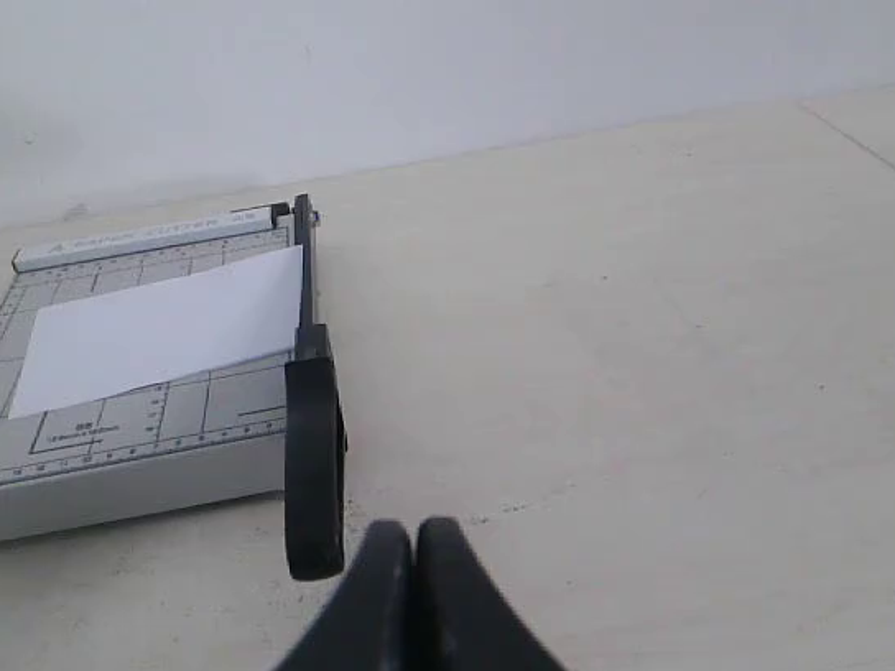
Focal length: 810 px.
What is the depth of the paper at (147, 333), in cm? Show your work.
True size: about 14.7 cm
Endpoints: (23, 364), (299, 297)
Size in pixels = sqrt((299 - 23)^2 + (364 - 297)^2) = 284 px
Distance = focal length * true size / size in pixels = 810 * 14.7 / 284 = 41.9 cm
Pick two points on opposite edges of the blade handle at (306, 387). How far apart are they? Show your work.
True size: about 1.9 cm
Endpoints: (287, 387), (336, 387)
Size in pixels = 336 - 287 = 49 px
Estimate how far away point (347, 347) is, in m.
0.464
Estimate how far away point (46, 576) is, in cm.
35.6
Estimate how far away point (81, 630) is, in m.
0.330
